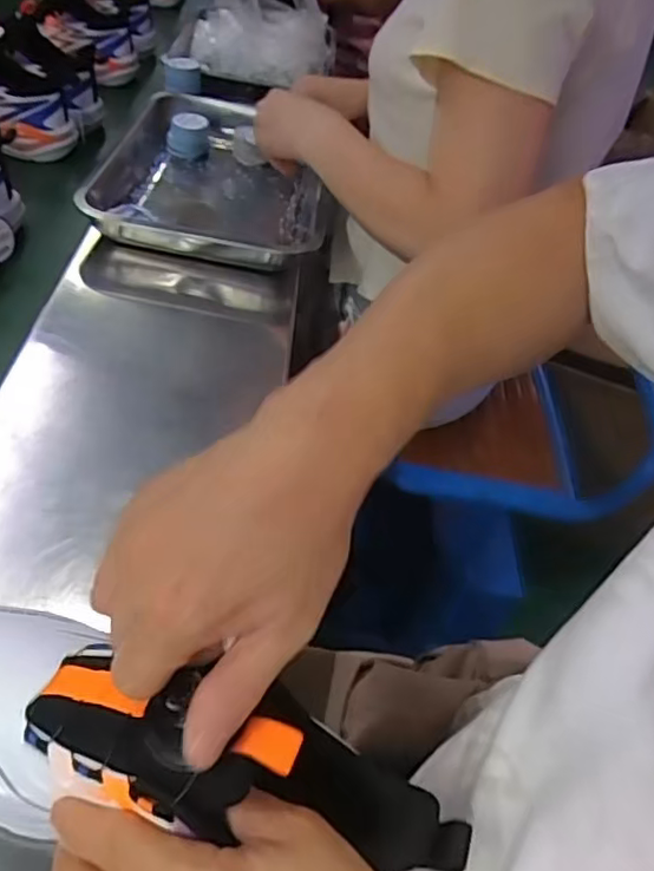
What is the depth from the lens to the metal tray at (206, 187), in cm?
78.6
